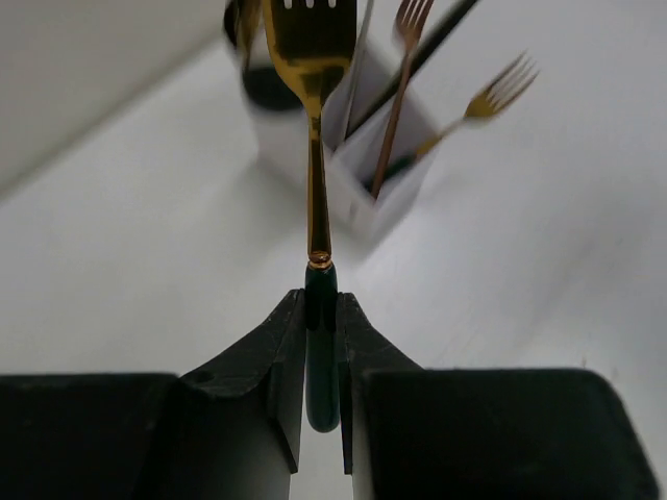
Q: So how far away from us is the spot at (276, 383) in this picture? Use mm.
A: I'd estimate 76 mm.
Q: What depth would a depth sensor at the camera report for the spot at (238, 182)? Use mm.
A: I'd say 395 mm.
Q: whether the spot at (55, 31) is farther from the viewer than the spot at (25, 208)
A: nope
